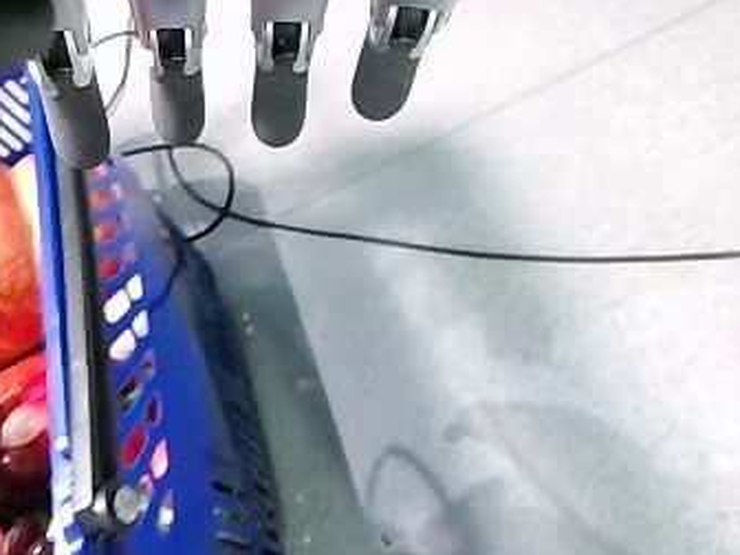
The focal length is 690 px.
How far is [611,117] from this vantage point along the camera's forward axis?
714 millimetres

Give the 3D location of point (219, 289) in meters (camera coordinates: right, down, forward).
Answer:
(-0.159, 0.012, 0.732)

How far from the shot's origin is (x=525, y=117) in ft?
2.410

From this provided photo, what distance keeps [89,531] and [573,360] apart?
0.472 m

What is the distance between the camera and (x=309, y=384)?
0.660 m

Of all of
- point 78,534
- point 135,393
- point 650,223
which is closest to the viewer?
point 78,534

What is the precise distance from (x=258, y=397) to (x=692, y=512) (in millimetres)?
352

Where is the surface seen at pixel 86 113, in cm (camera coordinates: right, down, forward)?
(-6.5, -3.9, 15.4)

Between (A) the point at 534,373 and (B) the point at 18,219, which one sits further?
(A) the point at 534,373

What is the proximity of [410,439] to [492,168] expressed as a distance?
0.908 ft

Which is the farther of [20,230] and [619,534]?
[619,534]

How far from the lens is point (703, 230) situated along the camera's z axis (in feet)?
2.116

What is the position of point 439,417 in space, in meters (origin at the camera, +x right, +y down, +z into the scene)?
(0.058, 0.120, 0.622)

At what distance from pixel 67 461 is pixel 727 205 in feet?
1.921

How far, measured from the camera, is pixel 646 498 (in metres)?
0.566

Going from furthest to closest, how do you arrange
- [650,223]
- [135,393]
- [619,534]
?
[650,223]
[619,534]
[135,393]

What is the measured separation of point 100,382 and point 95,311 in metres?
0.033

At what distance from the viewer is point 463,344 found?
25.41 inches

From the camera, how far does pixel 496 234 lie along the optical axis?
2.247 ft

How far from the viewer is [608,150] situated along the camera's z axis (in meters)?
0.698

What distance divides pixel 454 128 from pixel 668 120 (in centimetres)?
18.4

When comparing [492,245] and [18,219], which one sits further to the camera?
[492,245]

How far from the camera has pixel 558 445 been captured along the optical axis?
593mm
